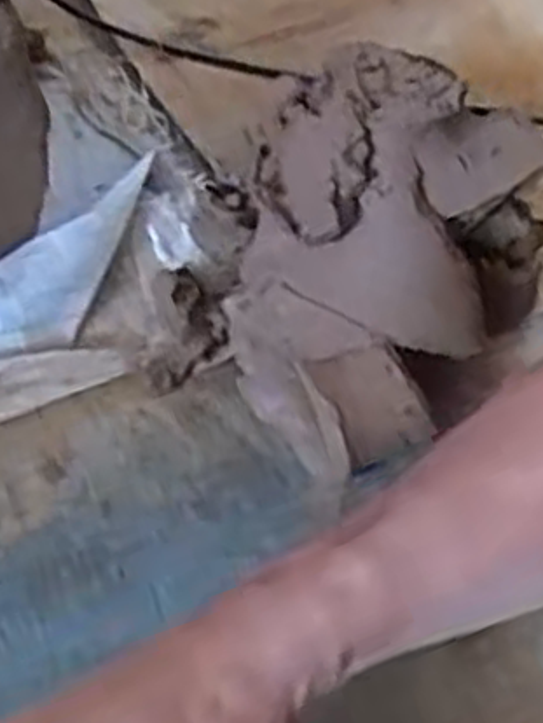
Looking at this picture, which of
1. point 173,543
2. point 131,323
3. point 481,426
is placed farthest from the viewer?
point 131,323

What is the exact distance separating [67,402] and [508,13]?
1.702 feet

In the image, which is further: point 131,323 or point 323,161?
point 131,323

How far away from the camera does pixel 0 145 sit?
61.3cm

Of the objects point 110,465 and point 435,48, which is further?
point 435,48

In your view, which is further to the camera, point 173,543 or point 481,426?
point 173,543

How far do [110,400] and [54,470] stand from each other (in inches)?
1.95

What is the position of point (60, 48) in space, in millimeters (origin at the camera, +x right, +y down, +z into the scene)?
(-154, -228, 823)

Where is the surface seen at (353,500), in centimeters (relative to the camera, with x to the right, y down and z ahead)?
(4.1, 6.8, 58.0)

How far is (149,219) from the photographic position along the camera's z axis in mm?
692

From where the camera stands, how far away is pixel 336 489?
0.58 metres

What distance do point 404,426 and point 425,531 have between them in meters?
0.20

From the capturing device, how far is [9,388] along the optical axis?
2.010 ft

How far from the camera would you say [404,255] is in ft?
1.92

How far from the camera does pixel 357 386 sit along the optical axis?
0.58 metres

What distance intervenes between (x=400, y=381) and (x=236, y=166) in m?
0.23

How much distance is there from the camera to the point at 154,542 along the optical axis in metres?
0.56

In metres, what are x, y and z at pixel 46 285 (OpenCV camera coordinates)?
(-0.126, -0.043, 0.646)

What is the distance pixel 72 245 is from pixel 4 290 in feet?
0.16

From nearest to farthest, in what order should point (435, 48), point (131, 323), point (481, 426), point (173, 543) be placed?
point (481, 426)
point (173, 543)
point (131, 323)
point (435, 48)

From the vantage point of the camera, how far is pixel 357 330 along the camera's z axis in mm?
584

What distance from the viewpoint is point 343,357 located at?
583 mm

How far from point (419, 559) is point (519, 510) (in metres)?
0.04
